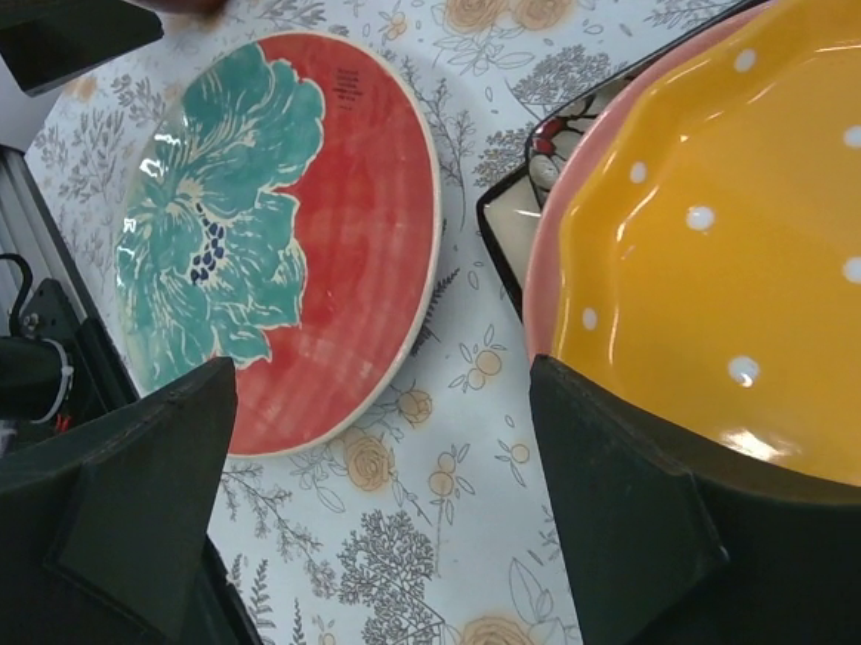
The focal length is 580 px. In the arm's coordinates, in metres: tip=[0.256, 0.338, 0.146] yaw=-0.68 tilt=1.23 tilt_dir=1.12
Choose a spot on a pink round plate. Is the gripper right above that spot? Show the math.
Pink round plate: at (543, 275)
Where the gripper would land: (545, 410)
Gap right in the image ≈ 0.020 m
Gap up in the image ≈ 0.043 m
Image right, in the arm's axes = (cos(yaw), sin(yaw)) = (cos(-0.68), sin(-0.68)) = (0.778, -0.629)
Image up, in the arm's axes = (-sin(yaw), cos(yaw)) = (0.629, 0.778)
Move = gap right × image right + gap up × image up = 0.020 × (0.778, -0.629) + 0.043 × (0.629, 0.778) = (0.043, 0.021) m
Target = tip + move = (0.256, 0.338) + (0.043, 0.021) = (0.299, 0.359) m
Distance to move = √(0.043² + 0.021²) = 0.048 m
Lined up (within 0.02 m)? 0.048 ≥ 0.02, so no
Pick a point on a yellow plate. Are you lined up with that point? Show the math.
Yellow plate: at (710, 234)
Where the gripper would land: (545, 410)
Gap right in the image ≈ 0.075 m
Gap up in the image ≈ 0.047 m
Image right, in the arm's axes = (cos(yaw), sin(yaw)) = (cos(-0.68), sin(-0.68)) = (0.778, -0.629)
Image up, in the arm's axes = (-sin(yaw), cos(yaw)) = (0.629, 0.778)
Move = gap right × image right + gap up × image up = 0.075 × (0.778, -0.629) + 0.047 × (0.629, 0.778) = (0.088, -0.011) m
Target = tip + move = (0.256, 0.338) + (0.088, -0.011) = (0.344, 0.327) m
Distance to move = √(0.088² + (-0.011)²) = 0.089 m
Lined up (within 0.02 m)? 0.089 ≥ 0.02, so no
